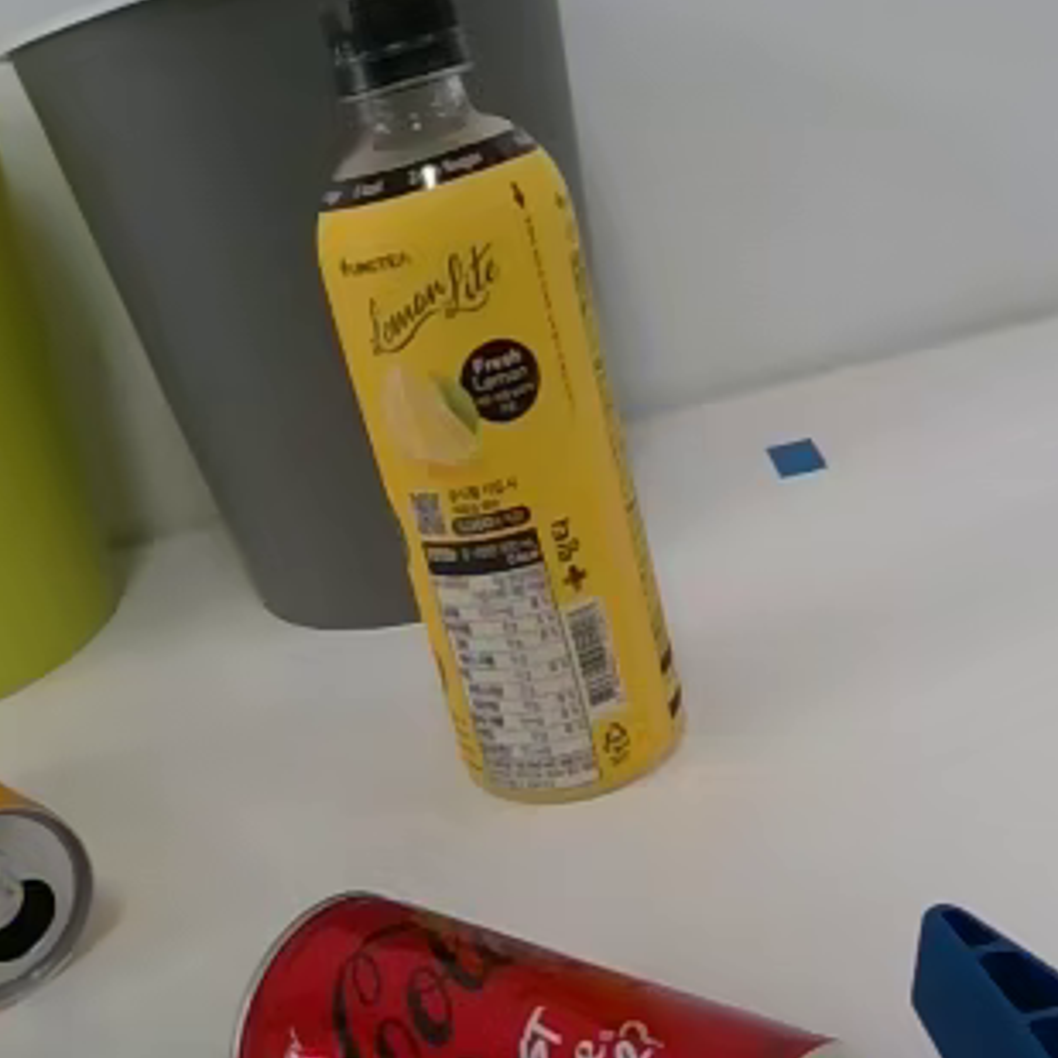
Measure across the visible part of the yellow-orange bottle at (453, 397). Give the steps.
Real size ≈ 5.9 cm
Edges: (365, 419), (601, 361)
Apparent size = √((601 − 365)² + (419 − 361)²) = 243 px
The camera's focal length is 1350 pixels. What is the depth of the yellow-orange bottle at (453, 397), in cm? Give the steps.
Depth = focal length × real size ÷ apparent size = 1350 × 5.9 ÷ 243 = 32.8 cm
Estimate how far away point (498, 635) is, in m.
0.342
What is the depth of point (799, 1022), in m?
0.266
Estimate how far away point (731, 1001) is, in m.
0.278
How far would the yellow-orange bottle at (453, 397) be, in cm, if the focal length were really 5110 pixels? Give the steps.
Depth = focal length × real size ÷ apparent size = 5110 × 5.9 ÷ 243 = 124.1 cm
